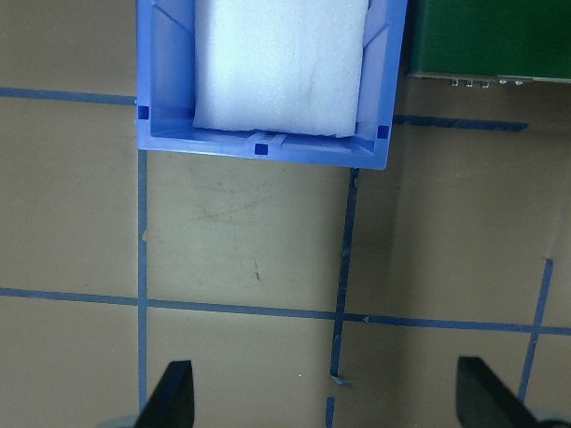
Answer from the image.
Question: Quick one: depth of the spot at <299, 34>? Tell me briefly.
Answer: Close to 16.7 inches.

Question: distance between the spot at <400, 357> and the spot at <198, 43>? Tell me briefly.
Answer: Just about 16.7 inches.

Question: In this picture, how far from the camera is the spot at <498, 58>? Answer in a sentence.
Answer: Its depth is about 15.2 inches.

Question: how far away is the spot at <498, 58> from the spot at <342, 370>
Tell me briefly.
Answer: 15.2 inches or so.

